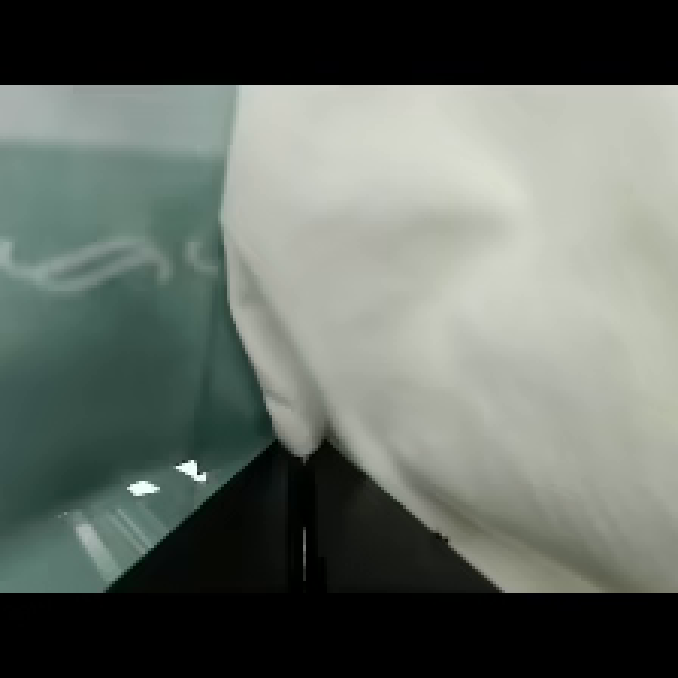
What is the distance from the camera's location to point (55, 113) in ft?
0.367

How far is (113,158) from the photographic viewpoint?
0.389ft

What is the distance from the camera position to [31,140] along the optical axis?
111mm

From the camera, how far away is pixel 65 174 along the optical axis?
0.378ft
